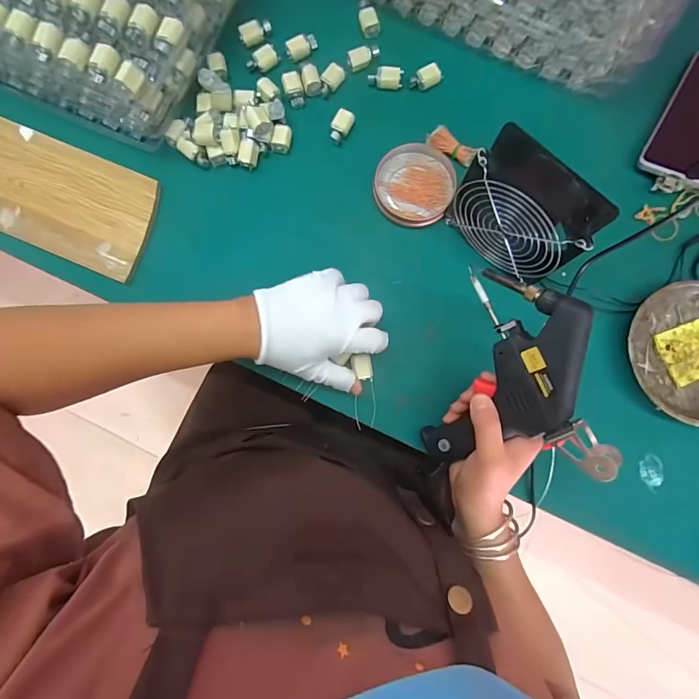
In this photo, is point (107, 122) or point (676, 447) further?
point (107, 122)

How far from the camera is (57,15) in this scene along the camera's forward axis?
15.91 inches

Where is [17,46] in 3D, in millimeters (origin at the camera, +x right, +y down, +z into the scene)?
(-329, -301, 393)

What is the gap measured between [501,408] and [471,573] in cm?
13.1

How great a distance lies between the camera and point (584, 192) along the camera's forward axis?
0.324 meters

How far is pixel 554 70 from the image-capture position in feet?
1.472

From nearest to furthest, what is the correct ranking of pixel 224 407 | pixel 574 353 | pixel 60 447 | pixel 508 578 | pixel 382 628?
pixel 382 628, pixel 574 353, pixel 508 578, pixel 224 407, pixel 60 447

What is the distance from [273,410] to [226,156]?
312 millimetres

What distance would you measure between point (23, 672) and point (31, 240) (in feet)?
1.401

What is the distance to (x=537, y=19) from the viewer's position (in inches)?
16.20

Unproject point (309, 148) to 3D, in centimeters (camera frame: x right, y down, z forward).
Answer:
(-4.5, -22.9, 45.0)

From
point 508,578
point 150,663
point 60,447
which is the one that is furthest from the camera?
point 60,447

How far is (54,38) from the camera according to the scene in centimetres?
38.4

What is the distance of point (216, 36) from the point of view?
1.476 feet

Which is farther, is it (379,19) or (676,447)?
(379,19)

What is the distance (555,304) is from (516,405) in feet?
0.288

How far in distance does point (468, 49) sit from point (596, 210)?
27.2 centimetres

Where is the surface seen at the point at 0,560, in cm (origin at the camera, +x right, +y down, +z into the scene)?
(-15.5, 9.4, 17.6)

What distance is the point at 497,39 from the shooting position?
17.64 inches

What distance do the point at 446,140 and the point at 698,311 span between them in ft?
1.075

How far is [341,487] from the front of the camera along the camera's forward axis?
31.3 centimetres

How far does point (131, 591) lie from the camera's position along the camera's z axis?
0.205m

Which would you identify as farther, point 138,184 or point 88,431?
point 88,431
